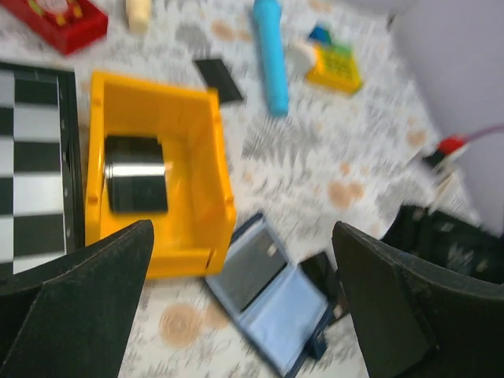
(1) With the gripper at the image centre, which of its sides is more likely to bump the chessboard at (41, 189), left or right?
Solution: left
(2) If a marble started at the chessboard at (41, 189) and rolled straight toward the left edge of the photo, would it cross the photo's centre line?
Solution: no
